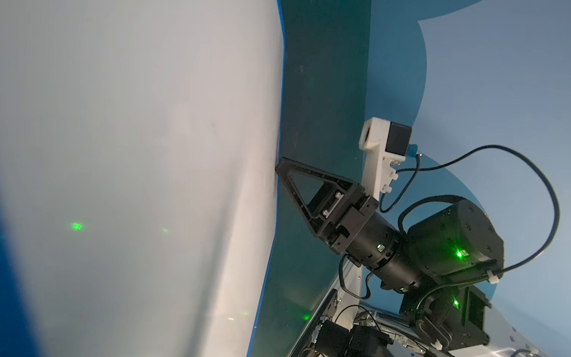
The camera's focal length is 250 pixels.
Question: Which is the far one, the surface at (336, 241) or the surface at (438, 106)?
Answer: the surface at (438, 106)

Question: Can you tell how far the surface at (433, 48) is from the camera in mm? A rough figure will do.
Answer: approx. 473mm

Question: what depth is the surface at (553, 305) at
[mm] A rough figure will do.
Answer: approx. 476mm

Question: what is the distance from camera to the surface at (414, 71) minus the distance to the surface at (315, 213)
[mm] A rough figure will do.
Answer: approx. 235mm

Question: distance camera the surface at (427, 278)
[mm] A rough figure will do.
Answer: approx. 269mm

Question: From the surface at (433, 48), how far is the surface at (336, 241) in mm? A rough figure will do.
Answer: approx. 419mm

